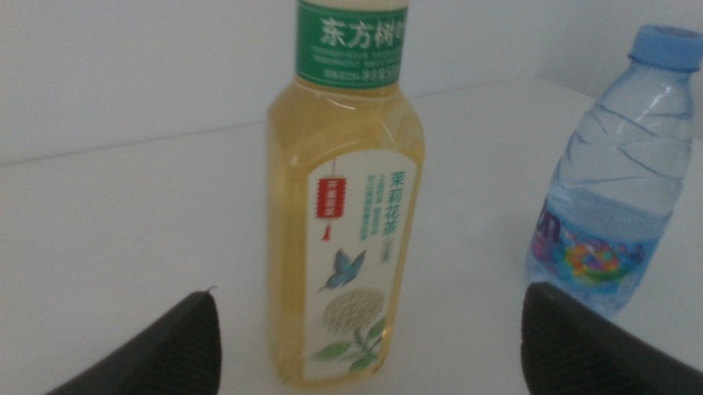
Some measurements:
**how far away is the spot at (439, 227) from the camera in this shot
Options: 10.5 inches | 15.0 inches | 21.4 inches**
15.0 inches

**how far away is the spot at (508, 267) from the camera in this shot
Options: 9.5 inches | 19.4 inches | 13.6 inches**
13.6 inches

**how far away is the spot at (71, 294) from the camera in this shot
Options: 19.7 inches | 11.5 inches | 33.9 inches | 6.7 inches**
11.5 inches

